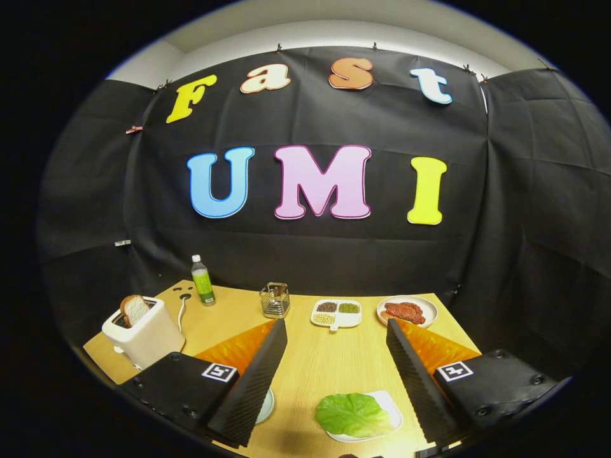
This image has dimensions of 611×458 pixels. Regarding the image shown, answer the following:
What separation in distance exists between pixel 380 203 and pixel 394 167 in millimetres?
171

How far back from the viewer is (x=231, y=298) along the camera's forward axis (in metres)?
0.749

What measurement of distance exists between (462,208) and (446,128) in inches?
16.26

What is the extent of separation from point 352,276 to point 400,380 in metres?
0.505

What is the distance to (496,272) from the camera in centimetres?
60.3

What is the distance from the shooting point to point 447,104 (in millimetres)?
614

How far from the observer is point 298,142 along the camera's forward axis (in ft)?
2.386

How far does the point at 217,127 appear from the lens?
0.766 metres

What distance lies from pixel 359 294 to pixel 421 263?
0.289m

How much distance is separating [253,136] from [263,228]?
0.428 meters

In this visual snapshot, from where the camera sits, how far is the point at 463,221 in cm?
69.2

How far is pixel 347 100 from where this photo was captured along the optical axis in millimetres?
679

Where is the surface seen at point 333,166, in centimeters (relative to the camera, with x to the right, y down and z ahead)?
(9.3, -25.8, 71.9)

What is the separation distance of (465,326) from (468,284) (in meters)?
0.262

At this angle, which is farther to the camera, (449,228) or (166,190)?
(166,190)

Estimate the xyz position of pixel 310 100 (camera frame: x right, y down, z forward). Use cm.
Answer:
(-0.8, -60.1, 69.7)

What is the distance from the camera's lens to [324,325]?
0.529m

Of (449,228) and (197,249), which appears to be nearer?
(449,228)

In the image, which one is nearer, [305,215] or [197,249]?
[305,215]

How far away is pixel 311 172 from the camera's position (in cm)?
73.2

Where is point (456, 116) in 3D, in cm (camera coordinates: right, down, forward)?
(64.1, -60.5, 61.8)
